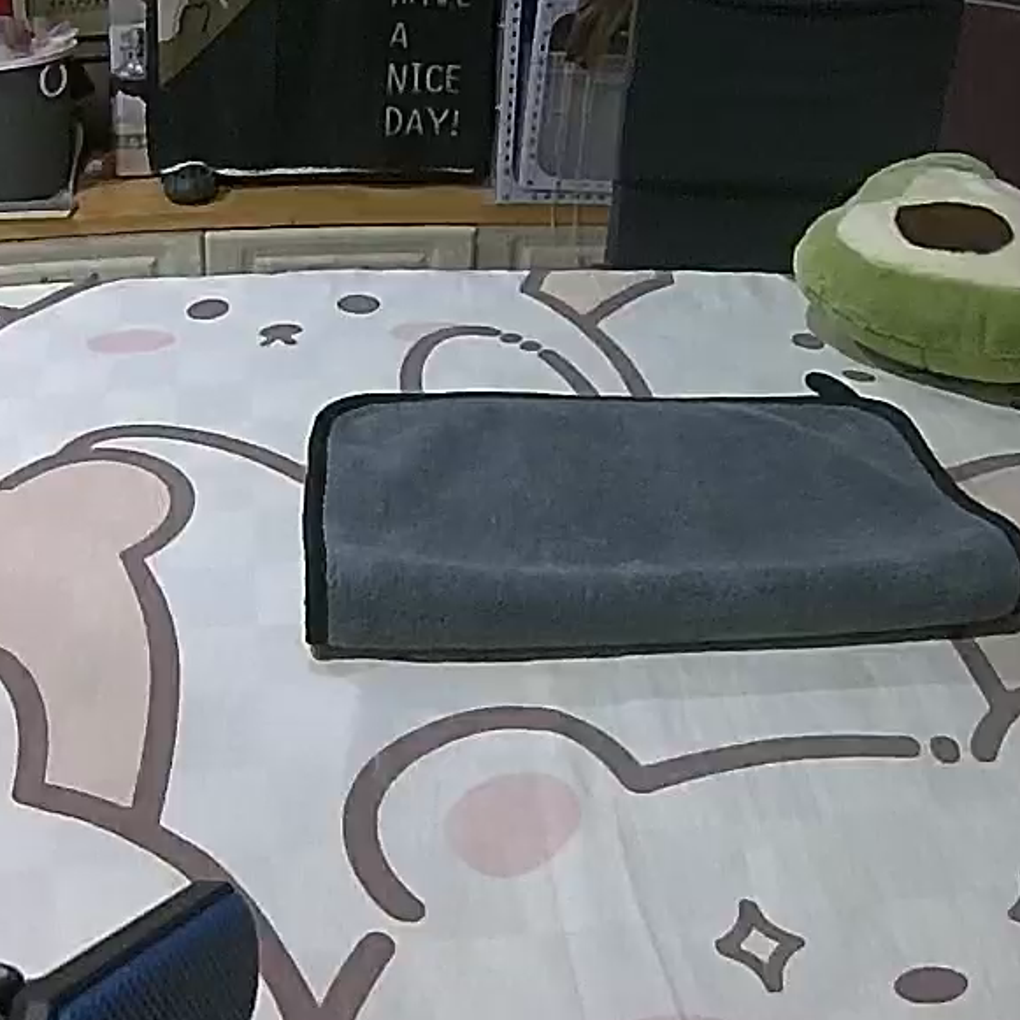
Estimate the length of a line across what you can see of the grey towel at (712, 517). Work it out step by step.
Real size: about 29.4 cm
Edges: (306, 531), (987, 509)
Apparent size = sqrt((987 - 306)^2 + (531 - 509)^2) = 681 px
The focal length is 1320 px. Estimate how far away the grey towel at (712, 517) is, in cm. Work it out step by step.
Distance = focal length * real size / apparent size = 1320 * 29.4 / 681 = 57.0 cm
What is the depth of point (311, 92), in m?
2.087
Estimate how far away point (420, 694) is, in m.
0.470
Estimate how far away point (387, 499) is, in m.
0.542
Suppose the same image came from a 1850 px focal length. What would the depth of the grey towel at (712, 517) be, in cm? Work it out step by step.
Distance = focal length * real size / apparent size = 1850 * 29.4 / 681 = 79.9 cm
